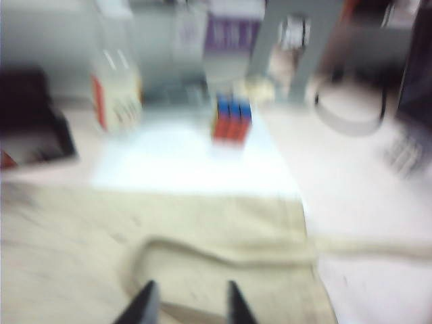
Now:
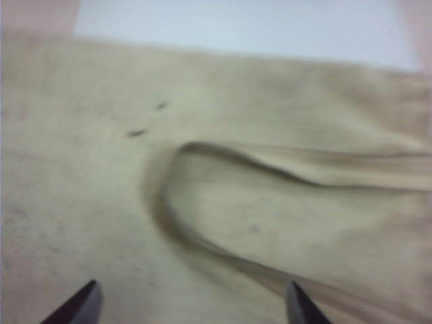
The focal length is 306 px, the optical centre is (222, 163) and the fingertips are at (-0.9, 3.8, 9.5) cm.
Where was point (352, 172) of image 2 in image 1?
[259, 254]
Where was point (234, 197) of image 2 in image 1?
[180, 274]
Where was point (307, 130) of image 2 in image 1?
[228, 231]
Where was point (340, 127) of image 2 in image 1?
[249, 228]
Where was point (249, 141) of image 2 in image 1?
[191, 238]
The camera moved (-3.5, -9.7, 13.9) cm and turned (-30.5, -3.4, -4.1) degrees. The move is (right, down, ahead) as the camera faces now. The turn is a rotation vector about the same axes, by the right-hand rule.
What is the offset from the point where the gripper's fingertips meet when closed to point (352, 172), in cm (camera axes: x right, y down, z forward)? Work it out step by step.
In image 1: (259, 254)
Lens distortion: small
Without the rotation = (259, 254) rotated by (30.5, 3.4, 4.1) degrees = (277, 90)
Parallax in y = 90 − 172 = -82 px
Pixels from centre = 90 − 163 = -73 px
Depth = (focal length × move down − pixels from centre × move ahead) ÷ parallax = (306 × (-9.7) − (-73) × 13.9) ÷ (-82) = (-2968.2 − (-1014.7)) ÷ (-82) = -1953.5 ÷ (-82) = 23.8 cm
Right of the camera = (x − centre x) × depth ÷ focal length = (352 − 222) × 23.8 ÷ 306 = 10.1 cm
Down from the camera = (y − centre y) × depth ÷ focal length = (172 − 163) × 23.8 ÷ 306 = 0.7 cm
From the fingertips = (right, down, depth) − fingertips = (10.1, 0.7, 23.8) − (-0.9, 3.8, 9.5) = (11.0, -3.1, 14.3) cm
Would closing now pinch that exact spot? no
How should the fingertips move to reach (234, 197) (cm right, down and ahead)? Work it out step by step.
In image 1: (180, 274)
Lens distortion: small
Without the rotation = (180, 274) rotated by (30.5, 3.4, 4.1) degrees = (198, 103)
Parallax in y = 103 − 197 = -94 px
Pixels from centre = 103 − 163 = -60 px
Depth = (focal length × move down − pixels from centre × move ahead) ÷ parallax = (306 × (-9.7) − (-60) × 13.9) ÷ (-94) = (-2968.2 − (-834)) ÷ (-94) = -2134.2 ÷ (-94) = 22.7 cm
Right of the camera = (x − centre x) × depth ÷ focal length = (234 − 222) × 22.7 ÷ 306 = 0.9 cm
Down from the camera = (y − centre y) × depth ÷ focal length = (197 − 163) × 22.7 ÷ 306 = 2.5 cm
From the fingertips = (right, down, depth) − fingertips = (0.9, 2.5, 22.7) − (-0.9, 3.8, 9.5) = (1.8, -1.3, 13.2) cm
Would closing now pinch that exact spot? no
